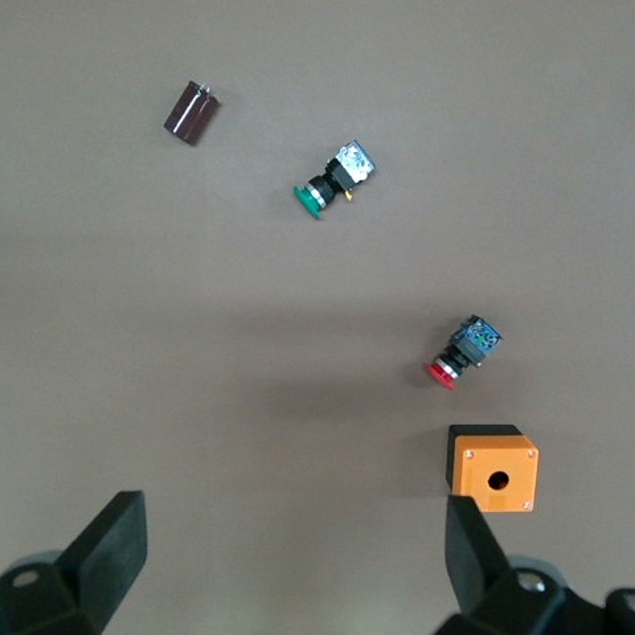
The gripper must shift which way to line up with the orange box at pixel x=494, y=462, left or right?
Right.
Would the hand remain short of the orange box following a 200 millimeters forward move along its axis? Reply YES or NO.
YES.
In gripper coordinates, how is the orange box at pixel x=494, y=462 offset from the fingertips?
177 millimeters to the right; 127 millimeters down; 344 millimeters forward.
